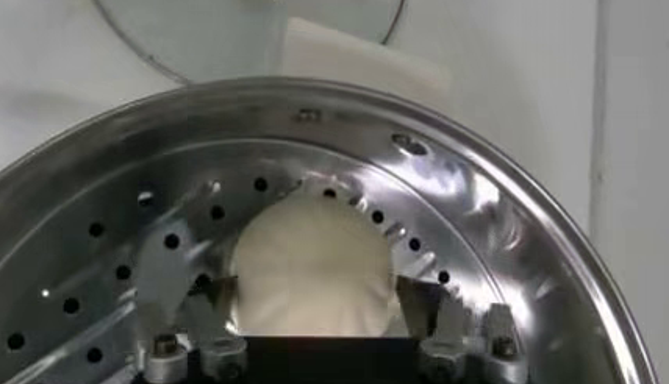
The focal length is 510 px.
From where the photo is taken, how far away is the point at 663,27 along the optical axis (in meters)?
0.465

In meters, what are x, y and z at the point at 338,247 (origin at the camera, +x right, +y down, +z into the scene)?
(0.001, 0.025, 0.238)

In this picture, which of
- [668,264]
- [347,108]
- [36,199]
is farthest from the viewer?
[668,264]

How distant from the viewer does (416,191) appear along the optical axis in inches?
9.97

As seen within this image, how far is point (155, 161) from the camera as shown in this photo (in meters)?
0.228

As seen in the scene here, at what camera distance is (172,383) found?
0.138 metres

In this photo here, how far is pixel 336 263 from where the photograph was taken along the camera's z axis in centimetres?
23.5

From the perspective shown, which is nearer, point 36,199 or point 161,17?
point 36,199

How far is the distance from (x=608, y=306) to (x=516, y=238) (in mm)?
50

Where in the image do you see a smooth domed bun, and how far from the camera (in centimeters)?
(308, 272), 23.3 centimeters

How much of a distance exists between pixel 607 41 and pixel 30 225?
1.746 feet

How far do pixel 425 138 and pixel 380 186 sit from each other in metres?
0.033

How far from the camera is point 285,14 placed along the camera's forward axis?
41.0cm

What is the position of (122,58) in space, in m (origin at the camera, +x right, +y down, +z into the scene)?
(-0.160, -0.101, 0.369)

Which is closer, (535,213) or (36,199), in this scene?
(36,199)

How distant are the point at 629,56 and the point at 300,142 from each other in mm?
398

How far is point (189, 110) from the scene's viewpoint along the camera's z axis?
0.713ft

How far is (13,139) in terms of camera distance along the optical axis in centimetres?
34.1
